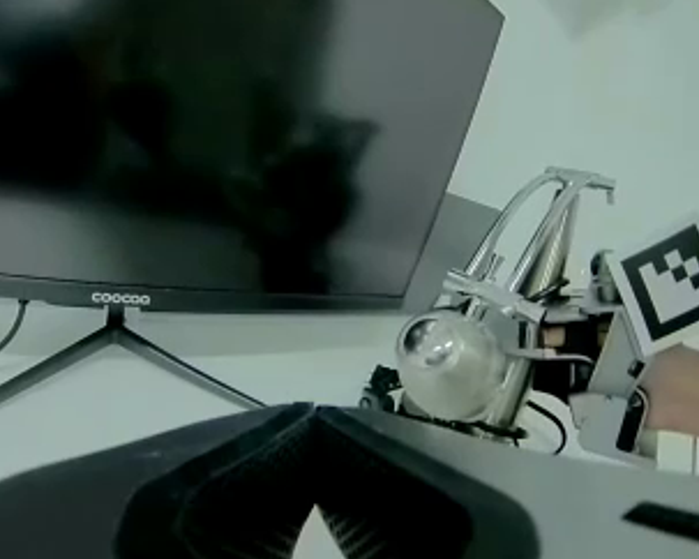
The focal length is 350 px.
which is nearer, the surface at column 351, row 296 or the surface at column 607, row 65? surface at column 351, row 296
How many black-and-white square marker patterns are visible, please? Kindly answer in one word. One
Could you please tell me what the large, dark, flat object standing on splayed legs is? A computer monitor
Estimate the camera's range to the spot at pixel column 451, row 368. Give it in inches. 6.6
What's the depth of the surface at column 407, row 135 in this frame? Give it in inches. 12.0
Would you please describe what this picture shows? A dark gripper in the foreground faces a pale surface with a black monitor on a stand, next to a metallic mechanical device and a black-and-white square marker, with part of a hand or arm at the right edge.
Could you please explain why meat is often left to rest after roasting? Resting lets the juices settle back through the meat, so less runs out when it is sliced.
